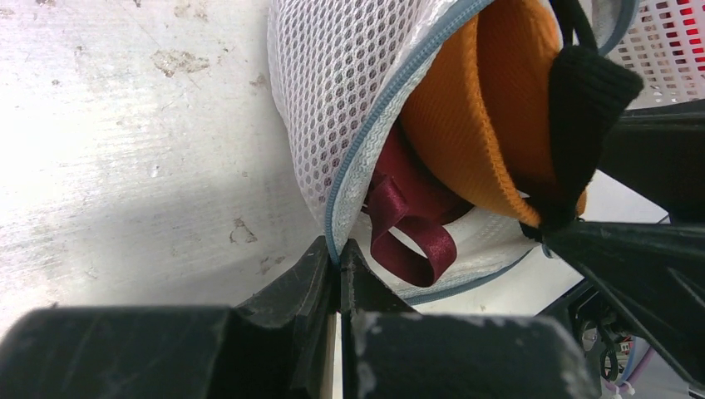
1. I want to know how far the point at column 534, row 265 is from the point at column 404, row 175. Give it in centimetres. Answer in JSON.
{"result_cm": 22.4}
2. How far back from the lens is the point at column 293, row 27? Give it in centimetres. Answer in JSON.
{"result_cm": 13.4}
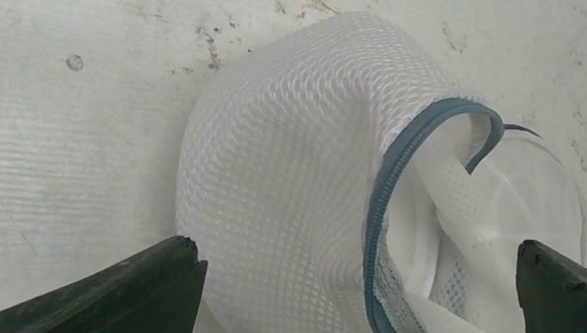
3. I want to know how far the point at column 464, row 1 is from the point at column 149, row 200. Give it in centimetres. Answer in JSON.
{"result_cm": 26.2}
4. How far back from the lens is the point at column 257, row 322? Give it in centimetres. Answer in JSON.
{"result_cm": 21.0}
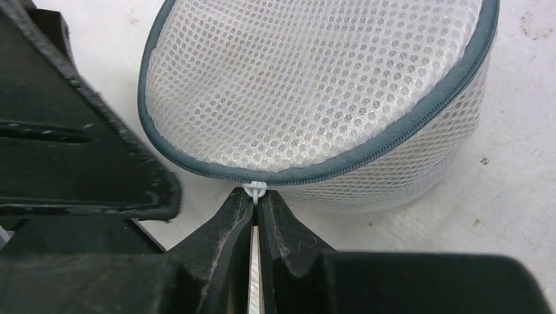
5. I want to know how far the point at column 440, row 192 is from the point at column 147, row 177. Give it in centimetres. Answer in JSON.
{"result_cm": 20.7}
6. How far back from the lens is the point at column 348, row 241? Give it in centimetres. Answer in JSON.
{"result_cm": 25.2}
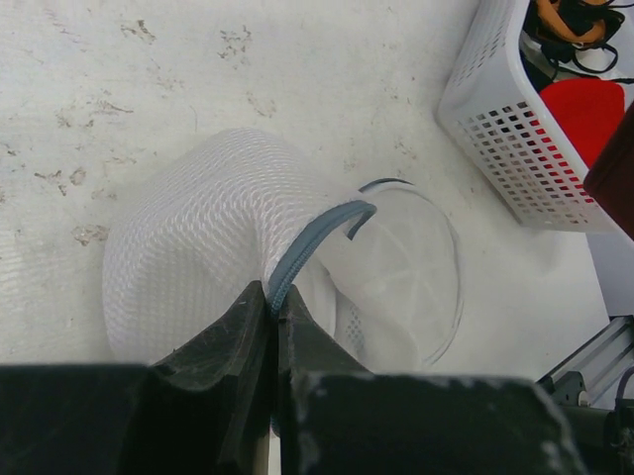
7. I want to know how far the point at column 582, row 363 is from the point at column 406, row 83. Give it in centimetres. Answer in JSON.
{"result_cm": 40.8}
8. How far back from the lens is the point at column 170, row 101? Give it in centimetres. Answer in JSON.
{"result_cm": 26.6}
